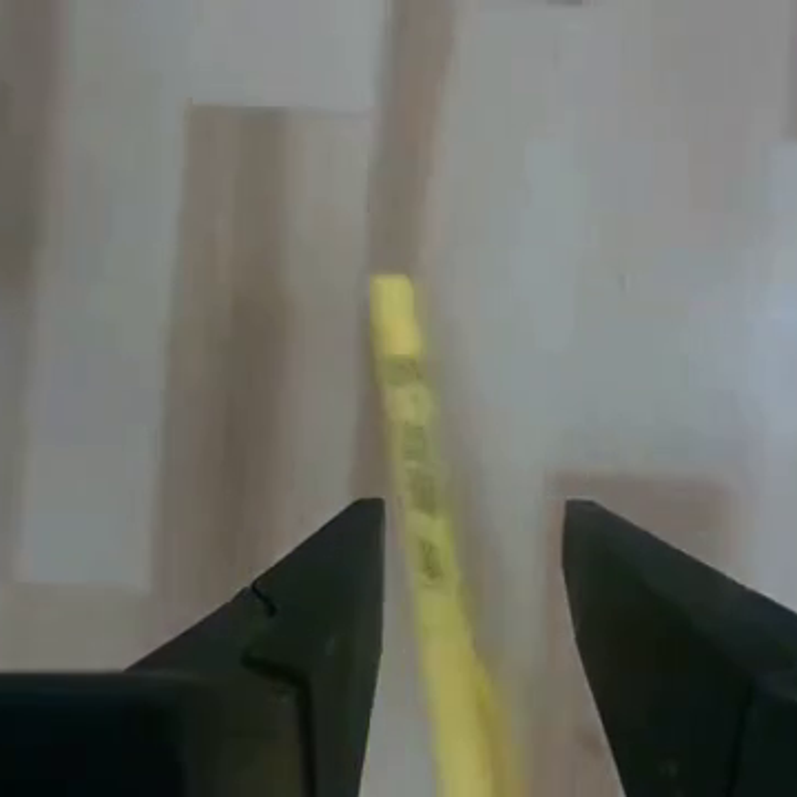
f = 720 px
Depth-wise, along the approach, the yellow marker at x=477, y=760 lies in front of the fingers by 2.0 cm.
